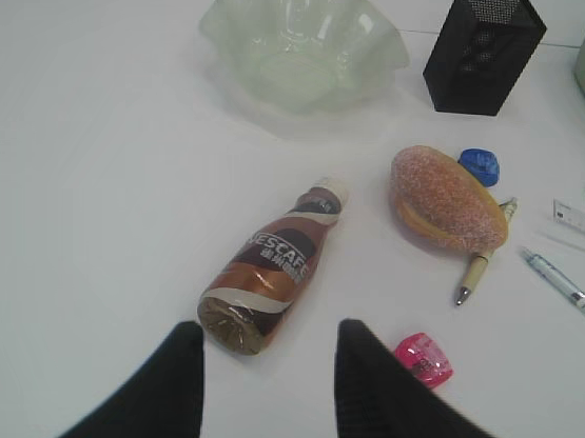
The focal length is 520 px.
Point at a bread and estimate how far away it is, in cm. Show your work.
Position in the image: (442, 201)
Endpoints: (396, 157), (488, 249)
Size in pixels = √((488 - 396)² + (249 - 157)²) = 130 px
Actual size ≈ 10.7 cm
Distance = focal length × actual size / size in pixels = 520 × 10.7 / 130 = 42.8 cm
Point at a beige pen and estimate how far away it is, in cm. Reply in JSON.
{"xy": [479, 262], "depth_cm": 43.7}
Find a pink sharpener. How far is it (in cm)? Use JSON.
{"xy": [421, 355], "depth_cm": 37.0}
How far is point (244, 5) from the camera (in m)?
0.58
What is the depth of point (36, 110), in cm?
50.6
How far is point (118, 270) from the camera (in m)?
0.40
